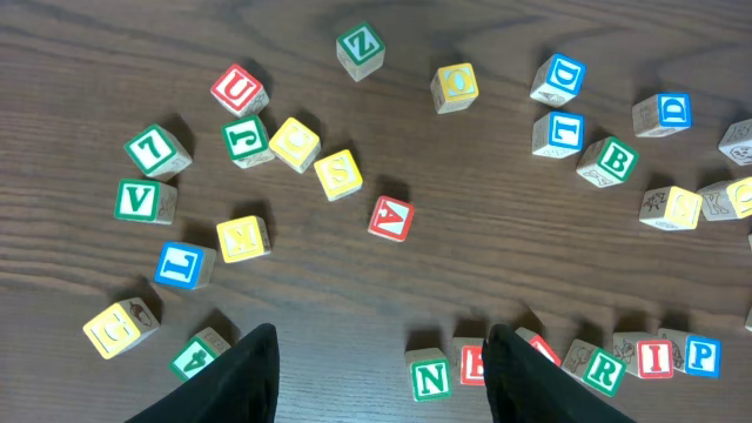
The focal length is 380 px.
**Question:** If a tool sits on the left side of the block @ 121,327 in the camera's view and pushes it sideways, will the block @ 121,327 move away from the gripper?
**Answer:** no

**Question:** When pixel columns are numbered from the left, which object has the smaller column index, the red-rimmed cube @ 390,223 or the block @ 121,327?
**Answer:** the block

**Question:** Viewing this photo on a small screen that starts at the top and scrolls down, which of the block @ 121,327 or the red-rimmed cube @ 390,223 comes into view first?
**Answer:** the red-rimmed cube

